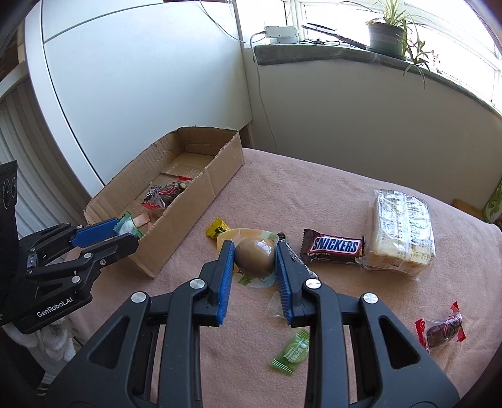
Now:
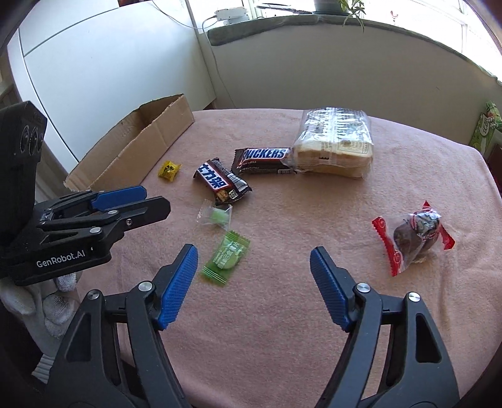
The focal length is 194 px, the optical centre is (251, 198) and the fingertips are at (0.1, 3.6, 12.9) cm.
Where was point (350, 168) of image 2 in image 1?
[412, 273]
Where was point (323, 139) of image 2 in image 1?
[399, 246]
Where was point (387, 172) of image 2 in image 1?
[432, 268]
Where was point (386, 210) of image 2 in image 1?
[426, 308]
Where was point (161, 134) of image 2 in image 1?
[211, 182]
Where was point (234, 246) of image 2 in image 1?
[305, 343]
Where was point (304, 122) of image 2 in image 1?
[378, 213]
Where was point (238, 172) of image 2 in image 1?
[309, 261]
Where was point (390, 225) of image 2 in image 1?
[427, 327]
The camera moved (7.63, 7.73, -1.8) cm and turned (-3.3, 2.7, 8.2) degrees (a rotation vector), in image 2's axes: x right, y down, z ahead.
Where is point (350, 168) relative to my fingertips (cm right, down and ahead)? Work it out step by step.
Match in image 1: (412, 273)
Lens distortion: too large to triangulate
Depth by eye ≈ 17.7 cm
Right of the camera ≈ 10.1 cm
Down from the camera ≈ -3.0 cm
Offset = (right, down, depth) − fingertips = (10.1, -3.0, 17.7) − (0.1, 3.6, 12.9) = (10.0, -6.6, 4.8) cm
Between the fingers? no
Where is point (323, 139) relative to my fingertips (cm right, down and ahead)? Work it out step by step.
Match in image 1: (399, 246)
Lens distortion: too large to triangulate
Depth by eye ≈ 17.4 cm
Right of the camera ≈ 7.0 cm
Down from the camera ≈ -5.7 cm
Offset = (right, down, depth) − fingertips = (7.0, -5.7, 17.4) − (0.1, 3.6, 12.9) = (6.9, -9.3, 4.5) cm
Between the fingers? no
